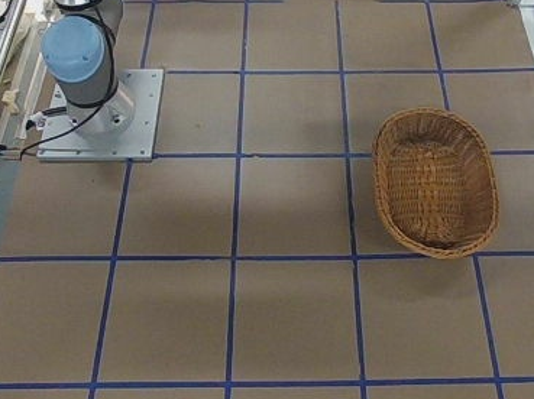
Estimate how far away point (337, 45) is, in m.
1.346
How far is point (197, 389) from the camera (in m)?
0.942
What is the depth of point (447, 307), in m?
1.013
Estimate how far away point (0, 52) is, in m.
2.221
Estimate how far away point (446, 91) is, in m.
1.268
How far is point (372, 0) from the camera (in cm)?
141.9
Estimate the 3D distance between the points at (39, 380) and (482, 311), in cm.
81.8
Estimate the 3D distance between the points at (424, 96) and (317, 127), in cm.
27.0
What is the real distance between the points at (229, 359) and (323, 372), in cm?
17.1
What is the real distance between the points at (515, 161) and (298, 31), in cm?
61.8
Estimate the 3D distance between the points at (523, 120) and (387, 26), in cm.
41.5
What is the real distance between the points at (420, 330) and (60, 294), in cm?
68.9
